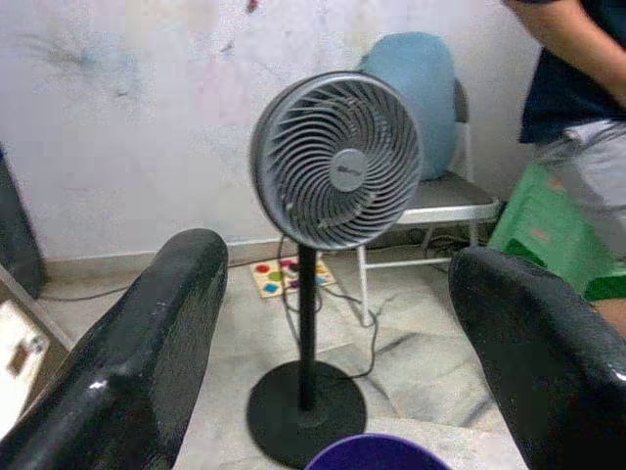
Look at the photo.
The distance between the lens and pixel (x=111, y=68) is 43 in.
As the crow flies, pixel (x=354, y=357) to pixel (x=490, y=367) is 42 in.
Checking pixel (x=354, y=357) against pixel (x=192, y=323), the one with less depth is pixel (x=192, y=323).
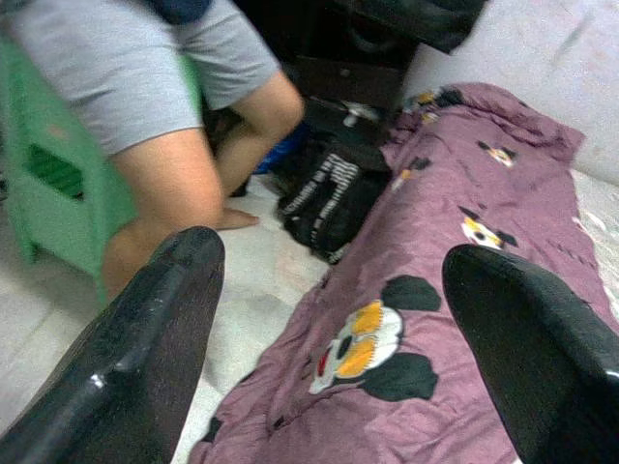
The distance between the lens and pixel (x=584, y=37) is 45 in.
As the crow flies, pixel (x=35, y=273) to pixel (x=584, y=37) is 63 in.
Checking pixel (x=289, y=239) against pixel (x=35, y=273), the one with less depth is pixel (x=35, y=273).
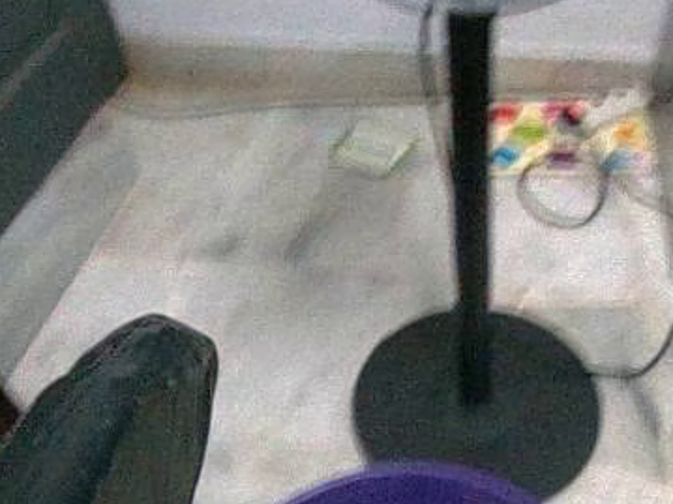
The distance between the lens and pixel (x=242, y=148) is 50 in.
As the crow flies, pixel (x=192, y=184) to pixel (x=242, y=148) is 4 in.
Checking pixel (x=550, y=424) against pixel (x=192, y=184), the one with less depth is pixel (x=550, y=424).
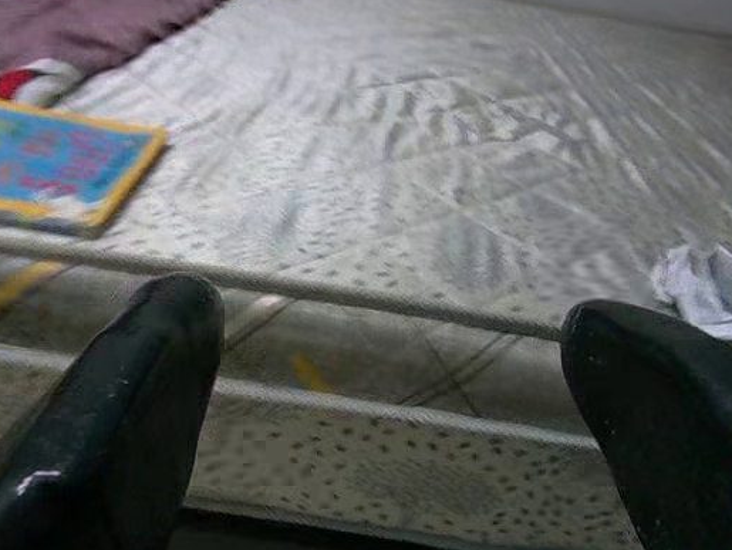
The distance between the lens and pixel (x=73, y=60) is 24 in.
As the crow flies, pixel (x=141, y=98) to pixel (x=73, y=60) is 3 in.
Checking pixel (x=717, y=469) against pixel (x=314, y=192), the one with less depth is pixel (x=717, y=469).
